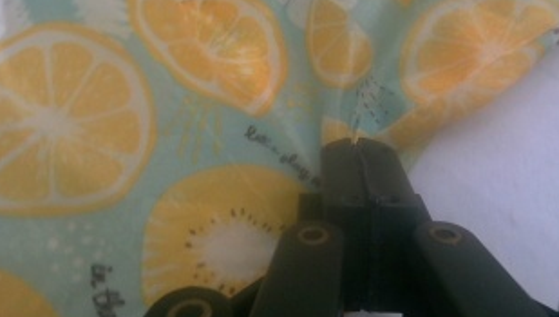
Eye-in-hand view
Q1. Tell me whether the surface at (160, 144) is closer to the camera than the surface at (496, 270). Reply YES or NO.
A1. NO

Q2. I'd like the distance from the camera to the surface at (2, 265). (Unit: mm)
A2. Looks like 100 millimetres.

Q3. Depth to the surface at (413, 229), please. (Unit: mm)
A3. Estimated at 72 millimetres.

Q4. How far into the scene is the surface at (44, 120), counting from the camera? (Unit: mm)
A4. Somewhere near 109 millimetres.

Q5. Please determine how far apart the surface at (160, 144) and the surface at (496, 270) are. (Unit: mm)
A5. My estimate is 81 millimetres.

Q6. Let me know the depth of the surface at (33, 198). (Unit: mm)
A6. Maybe 103 millimetres.

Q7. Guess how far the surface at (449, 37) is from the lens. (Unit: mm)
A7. It's roughly 101 millimetres from the lens.

